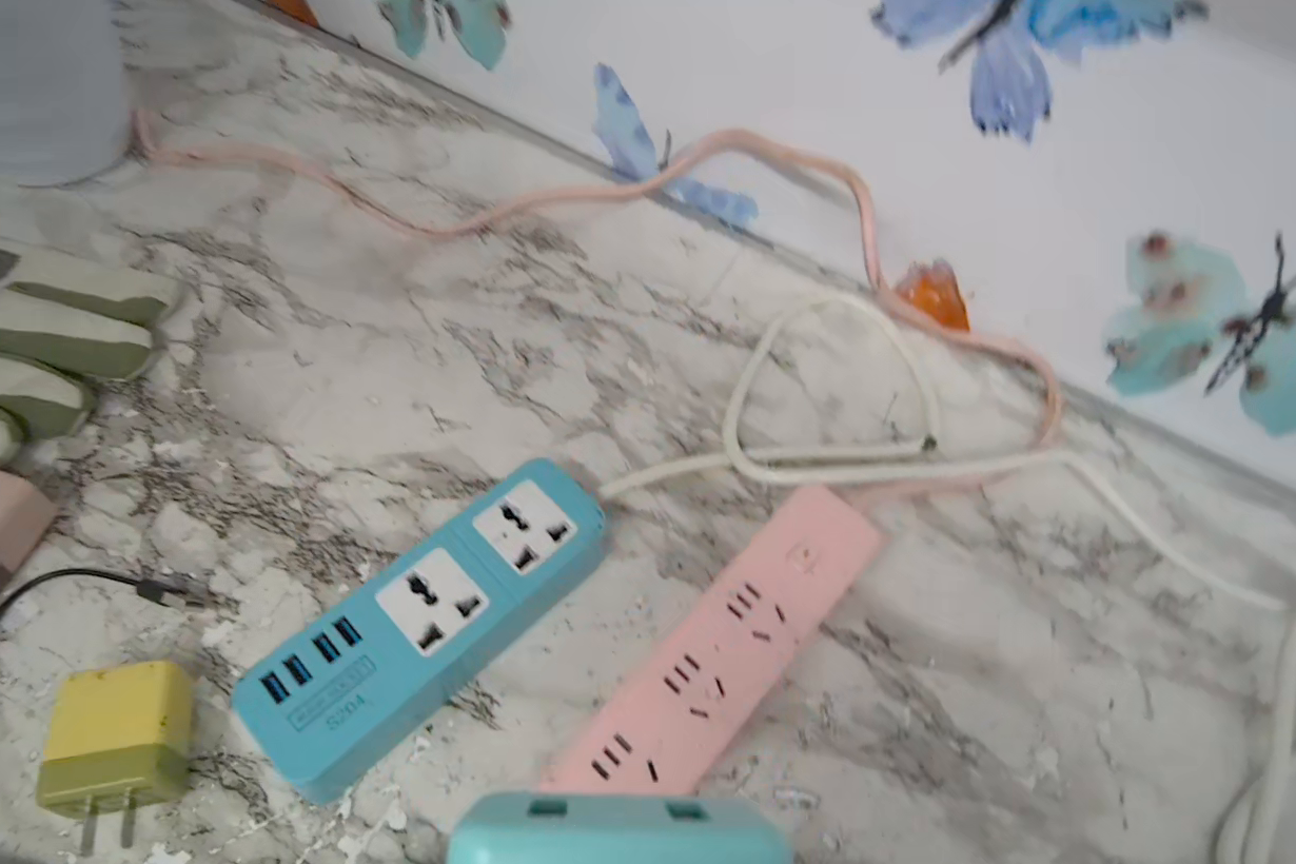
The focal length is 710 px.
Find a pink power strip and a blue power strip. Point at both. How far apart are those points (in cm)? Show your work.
Pink power strip: pixel (665, 728), depth ≈ 27.7 cm
Blue power strip: pixel (384, 658), depth ≈ 27.2 cm
Gap across the image ≈ 11.2 cm
Depth gap = 27.7 - 27.2 = 0.5 cm
Straight-line distance = √(gap across the image² + depth gap²) = √(11.2² + 0.5²) = 11.2 cm
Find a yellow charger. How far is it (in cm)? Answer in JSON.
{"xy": [117, 754], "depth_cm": 24.8}
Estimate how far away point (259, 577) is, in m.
0.315
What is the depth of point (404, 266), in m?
0.424
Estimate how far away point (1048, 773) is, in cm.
30.8
